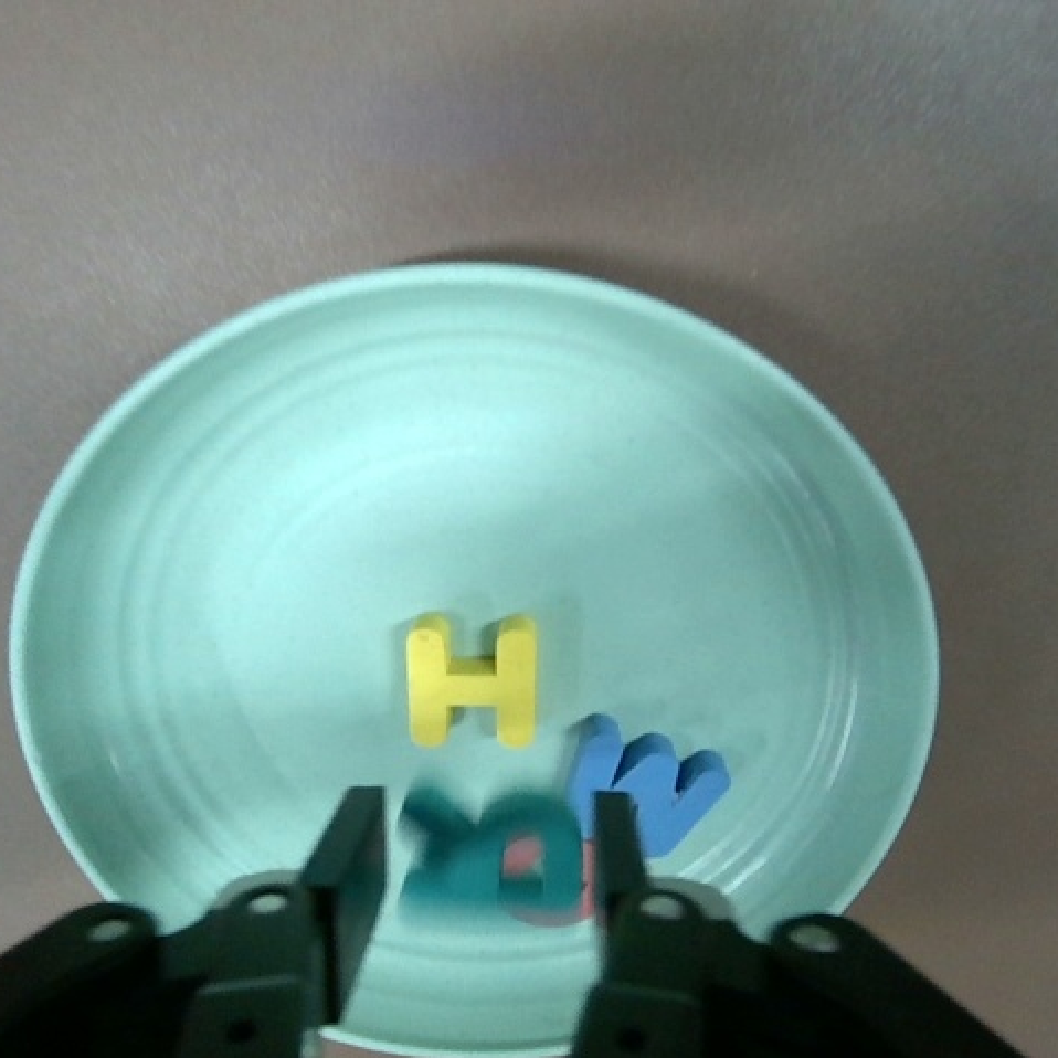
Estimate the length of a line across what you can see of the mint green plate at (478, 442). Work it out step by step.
Actual size ≈ 18.6 cm
Edges: (16, 595), (928, 601)
Size in the image = sqrt((928 - 16)^2 + (601 - 595)^2) = 912 px
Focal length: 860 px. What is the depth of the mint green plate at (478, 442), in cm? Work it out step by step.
Depth = focal length * actual size / size in the image = 860 * 18.6 / 912 = 17.5 cm
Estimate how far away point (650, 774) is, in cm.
21.1
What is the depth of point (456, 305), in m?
0.163
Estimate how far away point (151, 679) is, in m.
0.200
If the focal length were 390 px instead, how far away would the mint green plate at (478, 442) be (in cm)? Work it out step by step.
Depth = focal length * actual size / size in the image = 390 * 18.6 / 912 = 8.0 cm
